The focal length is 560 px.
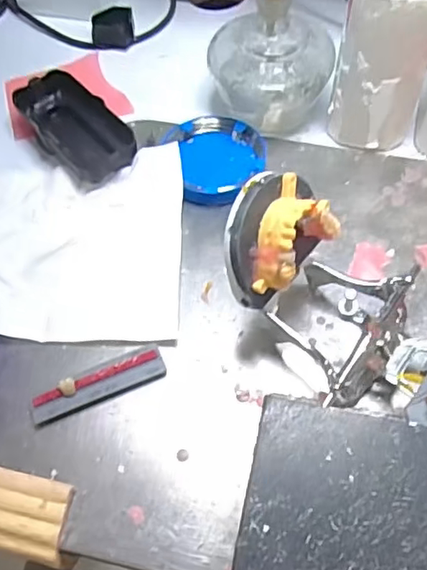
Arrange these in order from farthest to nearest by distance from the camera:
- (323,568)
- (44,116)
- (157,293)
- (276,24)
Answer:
1. (44,116)
2. (276,24)
3. (157,293)
4. (323,568)

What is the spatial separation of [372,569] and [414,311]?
19.2cm

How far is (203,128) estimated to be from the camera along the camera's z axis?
1.411 ft

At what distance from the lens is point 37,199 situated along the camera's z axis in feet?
1.384

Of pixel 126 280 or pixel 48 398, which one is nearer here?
pixel 48 398

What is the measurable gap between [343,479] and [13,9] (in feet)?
1.717

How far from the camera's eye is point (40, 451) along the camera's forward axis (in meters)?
0.323

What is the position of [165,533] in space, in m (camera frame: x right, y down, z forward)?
(-0.026, 0.137, 0.299)

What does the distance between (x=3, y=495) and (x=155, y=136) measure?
28.3 centimetres

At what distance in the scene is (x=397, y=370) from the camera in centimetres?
31.5

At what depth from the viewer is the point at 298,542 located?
21.5cm

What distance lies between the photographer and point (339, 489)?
0.225 meters

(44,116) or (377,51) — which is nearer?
(377,51)

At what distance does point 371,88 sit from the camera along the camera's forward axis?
1.294 ft

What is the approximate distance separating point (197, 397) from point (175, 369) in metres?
0.023

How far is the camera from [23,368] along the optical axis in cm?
35.2

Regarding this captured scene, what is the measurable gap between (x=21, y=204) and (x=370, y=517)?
32.3 cm

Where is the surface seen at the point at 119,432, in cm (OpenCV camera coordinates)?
(-5.5, 8.7, 32.5)

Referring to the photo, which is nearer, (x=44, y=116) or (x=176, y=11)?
(x=44, y=116)

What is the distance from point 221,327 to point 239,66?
191 mm

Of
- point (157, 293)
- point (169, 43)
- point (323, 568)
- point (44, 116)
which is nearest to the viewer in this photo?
point (323, 568)

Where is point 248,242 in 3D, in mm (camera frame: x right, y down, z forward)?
(18, -22, 293)

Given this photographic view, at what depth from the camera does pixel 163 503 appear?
306 millimetres
